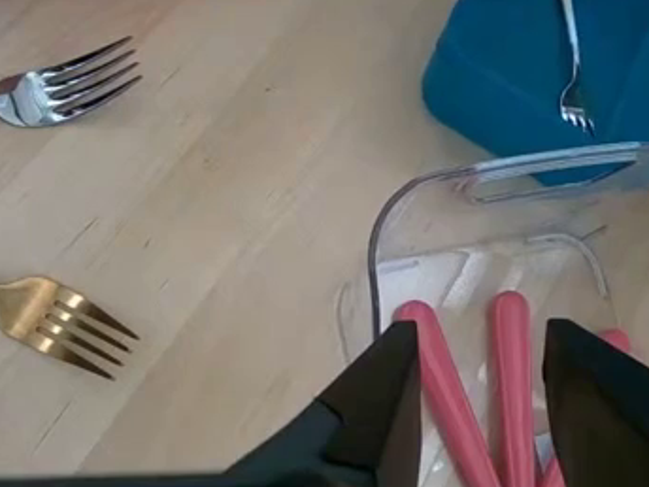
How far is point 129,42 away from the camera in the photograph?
302 mm

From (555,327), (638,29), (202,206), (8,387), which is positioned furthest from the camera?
(638,29)

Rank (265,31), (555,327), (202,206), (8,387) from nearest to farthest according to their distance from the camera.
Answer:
(555,327)
(8,387)
(202,206)
(265,31)

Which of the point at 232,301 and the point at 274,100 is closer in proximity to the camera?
the point at 232,301

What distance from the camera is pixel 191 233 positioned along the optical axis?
0.946 feet

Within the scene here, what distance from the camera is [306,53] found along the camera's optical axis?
0.317 m

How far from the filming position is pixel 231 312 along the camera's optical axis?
283 millimetres

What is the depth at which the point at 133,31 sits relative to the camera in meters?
0.305

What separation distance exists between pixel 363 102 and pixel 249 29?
6.6 centimetres

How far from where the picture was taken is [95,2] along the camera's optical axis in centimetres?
30.4

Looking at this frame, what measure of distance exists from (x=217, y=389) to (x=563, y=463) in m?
0.206

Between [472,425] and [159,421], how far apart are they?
138 millimetres

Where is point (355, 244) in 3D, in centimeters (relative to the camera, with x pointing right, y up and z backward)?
(1.6, -0.1, -30.0)

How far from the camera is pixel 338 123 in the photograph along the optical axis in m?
0.312

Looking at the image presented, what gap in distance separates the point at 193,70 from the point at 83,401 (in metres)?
0.156

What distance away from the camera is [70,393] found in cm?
26.6

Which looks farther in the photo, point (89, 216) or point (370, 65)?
point (370, 65)

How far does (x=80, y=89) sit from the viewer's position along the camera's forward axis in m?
0.290

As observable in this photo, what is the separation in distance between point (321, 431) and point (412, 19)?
12.03 inches

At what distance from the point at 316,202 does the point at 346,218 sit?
0.64 inches

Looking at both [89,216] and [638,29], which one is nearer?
[89,216]

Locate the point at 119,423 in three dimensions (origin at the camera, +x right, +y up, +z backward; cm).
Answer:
(-8.3, -7.5, -26.6)

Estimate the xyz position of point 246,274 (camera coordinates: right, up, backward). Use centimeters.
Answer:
(-3.5, -1.4, -28.8)
